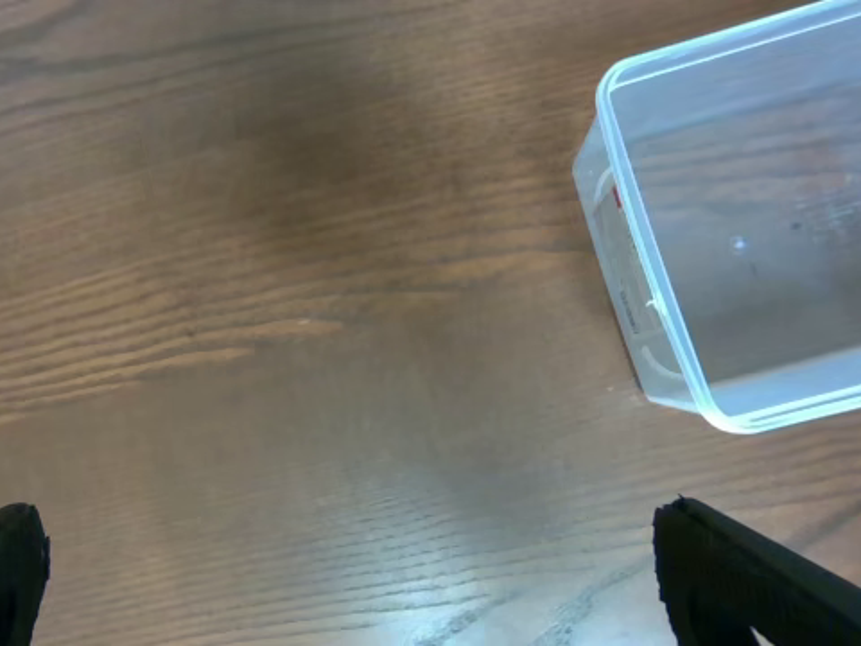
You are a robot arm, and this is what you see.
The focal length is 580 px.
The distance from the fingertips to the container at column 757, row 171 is 39.0 cm.
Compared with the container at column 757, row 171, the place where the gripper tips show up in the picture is lower.
